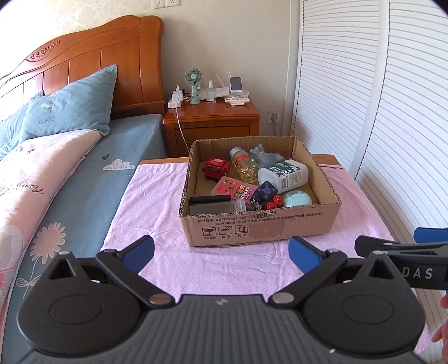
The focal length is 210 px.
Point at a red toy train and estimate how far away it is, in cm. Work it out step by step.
Pixel: (216, 167)
Edge pixels: (204, 166), (228, 173)
Size in the image = sqrt((228 - 204)^2 + (173 - 166)^2) = 25 px
Actual size ≈ 5.3 cm
Distance = focal length * actual size / size in the image = 210 * 5.3 / 25 = 44.5 cm
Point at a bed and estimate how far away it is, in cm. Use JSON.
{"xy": [70, 156], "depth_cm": 65.2}
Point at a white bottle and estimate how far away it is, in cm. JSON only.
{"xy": [283, 173], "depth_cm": 37.6}
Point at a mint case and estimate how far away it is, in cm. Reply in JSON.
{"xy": [296, 199], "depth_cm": 36.2}
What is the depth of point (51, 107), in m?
0.800
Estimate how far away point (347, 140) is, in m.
0.769
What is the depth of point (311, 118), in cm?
108.5
